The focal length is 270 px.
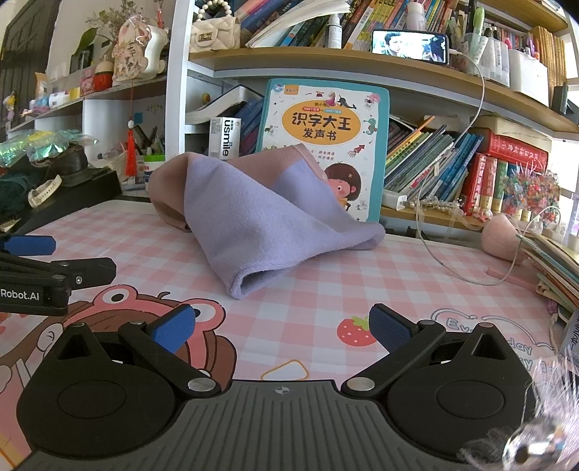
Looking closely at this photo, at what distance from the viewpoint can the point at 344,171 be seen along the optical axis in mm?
459

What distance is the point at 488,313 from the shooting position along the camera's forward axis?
0.235 meters

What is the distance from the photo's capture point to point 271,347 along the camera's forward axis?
19.8 cm

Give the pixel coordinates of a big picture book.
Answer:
(326, 145)

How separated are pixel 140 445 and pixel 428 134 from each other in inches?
23.48

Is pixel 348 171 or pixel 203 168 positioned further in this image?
pixel 348 171

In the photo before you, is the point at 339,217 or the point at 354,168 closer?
the point at 339,217

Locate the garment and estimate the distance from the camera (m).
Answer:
[260, 217], 0.274 m

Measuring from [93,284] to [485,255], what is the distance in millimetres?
554

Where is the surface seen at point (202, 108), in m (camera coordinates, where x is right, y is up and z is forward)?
(-0.165, 0.282, 0.507)

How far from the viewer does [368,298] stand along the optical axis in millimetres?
268

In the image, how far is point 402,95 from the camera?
1.703ft

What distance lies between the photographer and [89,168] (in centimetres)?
52.2

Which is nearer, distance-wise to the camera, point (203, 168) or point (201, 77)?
point (203, 168)

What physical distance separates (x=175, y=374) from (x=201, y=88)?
2.249 ft

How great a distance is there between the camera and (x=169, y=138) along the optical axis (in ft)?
1.638

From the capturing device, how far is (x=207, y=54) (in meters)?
0.439

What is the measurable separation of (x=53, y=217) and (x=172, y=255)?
14.25 inches

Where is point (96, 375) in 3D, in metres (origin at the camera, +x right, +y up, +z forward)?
(-0.046, -0.033, 0.050)
